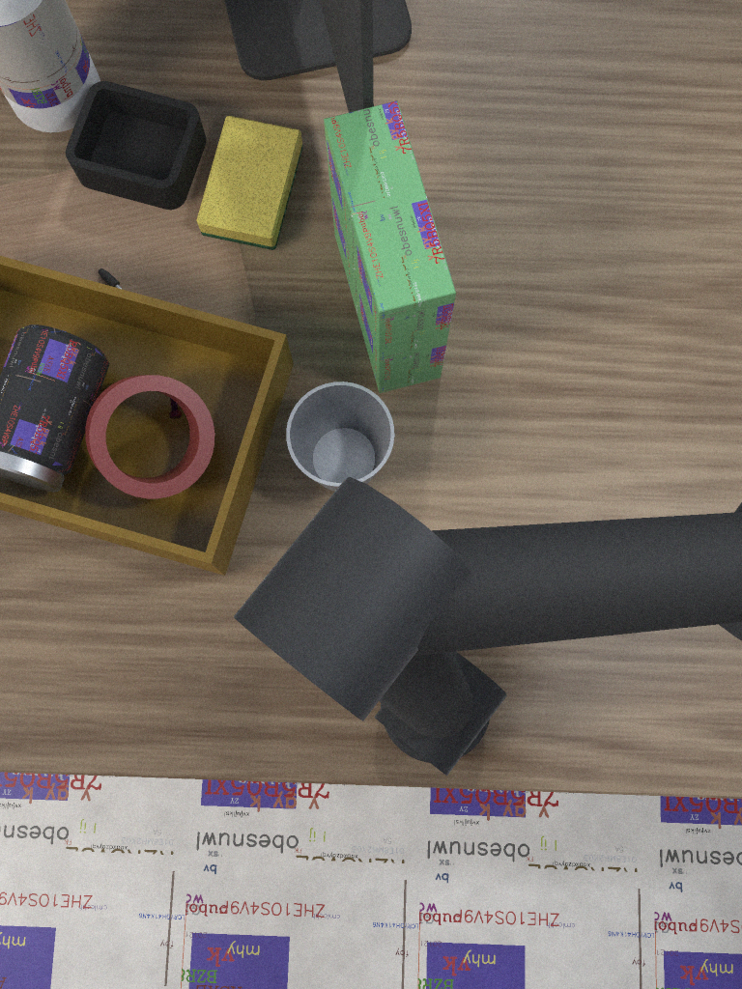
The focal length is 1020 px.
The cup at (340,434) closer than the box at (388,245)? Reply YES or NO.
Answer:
NO
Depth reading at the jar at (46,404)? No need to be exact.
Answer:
about 837 millimetres
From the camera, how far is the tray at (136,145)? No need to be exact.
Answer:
about 967 millimetres
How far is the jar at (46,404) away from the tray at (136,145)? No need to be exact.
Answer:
about 290 millimetres
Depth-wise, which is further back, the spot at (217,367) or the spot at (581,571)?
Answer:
the spot at (217,367)
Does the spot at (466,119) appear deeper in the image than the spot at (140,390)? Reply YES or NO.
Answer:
YES
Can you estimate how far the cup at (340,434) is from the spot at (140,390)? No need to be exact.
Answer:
about 180 millimetres
